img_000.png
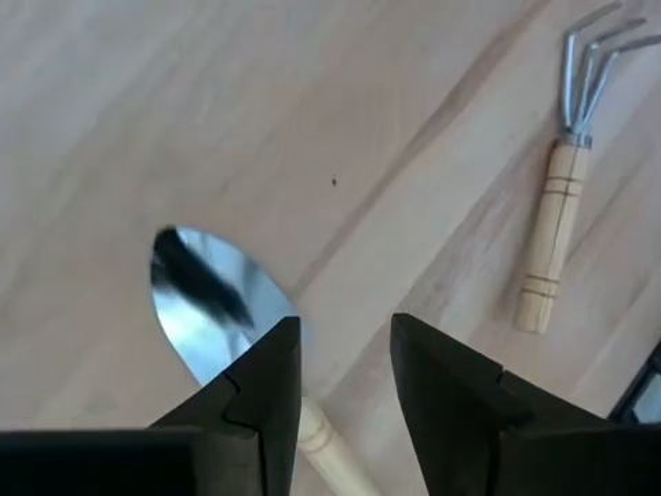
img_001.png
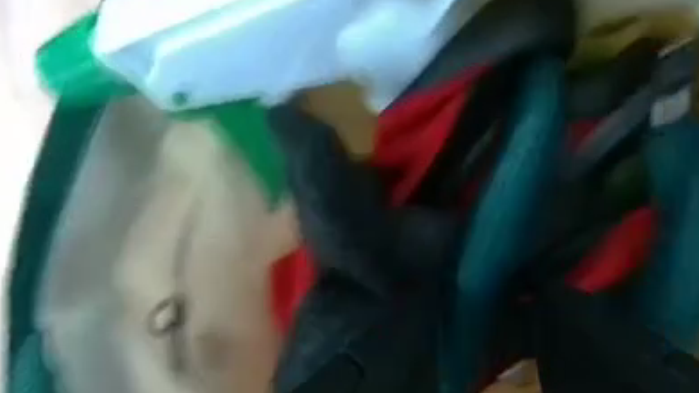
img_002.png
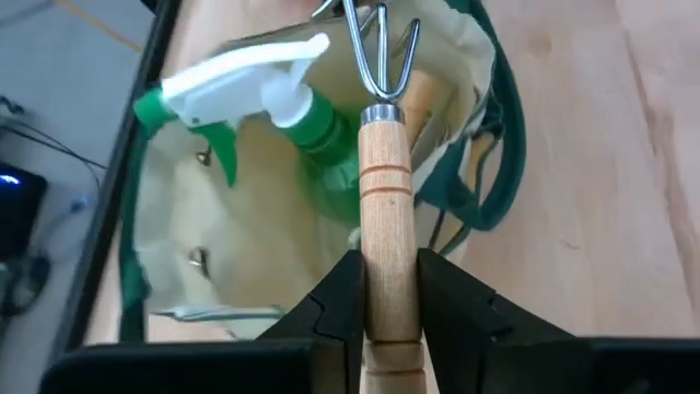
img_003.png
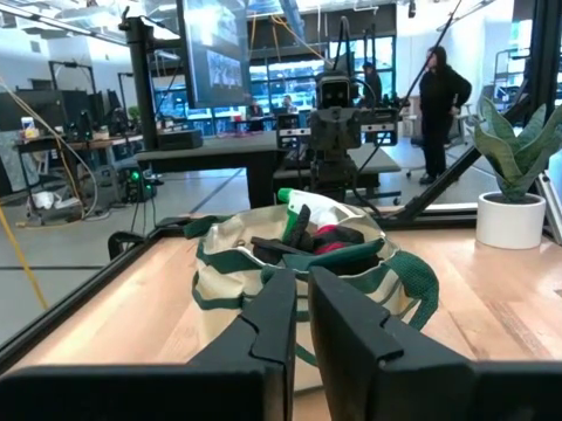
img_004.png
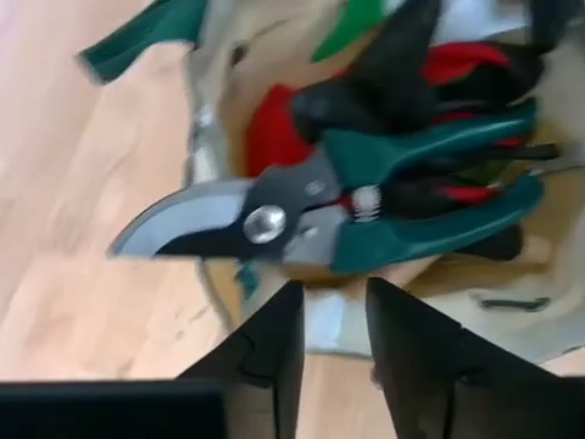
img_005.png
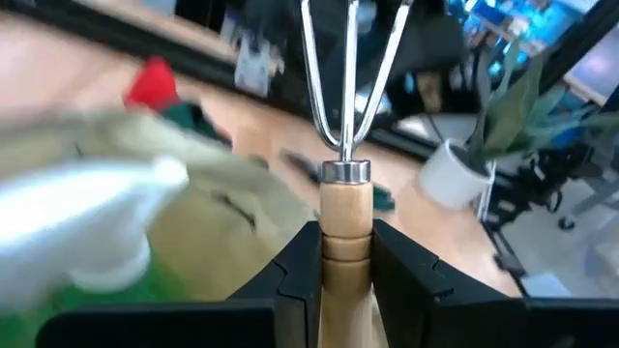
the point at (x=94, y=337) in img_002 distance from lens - 351 mm.
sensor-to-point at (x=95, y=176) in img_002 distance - 1897 mm.
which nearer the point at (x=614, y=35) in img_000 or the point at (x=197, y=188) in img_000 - The point at (x=197, y=188) in img_000.
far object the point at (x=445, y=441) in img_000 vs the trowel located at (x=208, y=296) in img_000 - The trowel located at (x=208, y=296) in img_000.
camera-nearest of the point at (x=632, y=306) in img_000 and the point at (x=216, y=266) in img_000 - The point at (x=216, y=266) in img_000.
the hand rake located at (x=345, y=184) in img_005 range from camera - 97 mm.
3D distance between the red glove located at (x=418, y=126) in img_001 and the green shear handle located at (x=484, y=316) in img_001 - 41 mm.
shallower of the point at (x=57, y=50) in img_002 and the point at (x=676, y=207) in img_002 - The point at (x=676, y=207) in img_002.
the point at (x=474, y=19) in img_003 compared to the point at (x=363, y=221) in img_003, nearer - The point at (x=363, y=221) in img_003.
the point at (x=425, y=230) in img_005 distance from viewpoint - 439 mm.
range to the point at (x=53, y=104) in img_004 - 299 mm.
